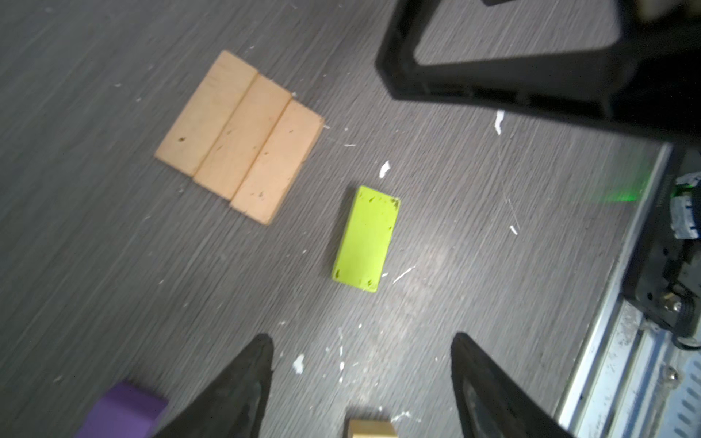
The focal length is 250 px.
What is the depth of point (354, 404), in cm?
16.4
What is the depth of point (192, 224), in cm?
15.6
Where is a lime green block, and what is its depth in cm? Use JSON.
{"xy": [361, 256], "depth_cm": 16.0}
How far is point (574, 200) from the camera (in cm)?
21.0
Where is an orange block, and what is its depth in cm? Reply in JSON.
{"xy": [220, 175], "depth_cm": 14.8}
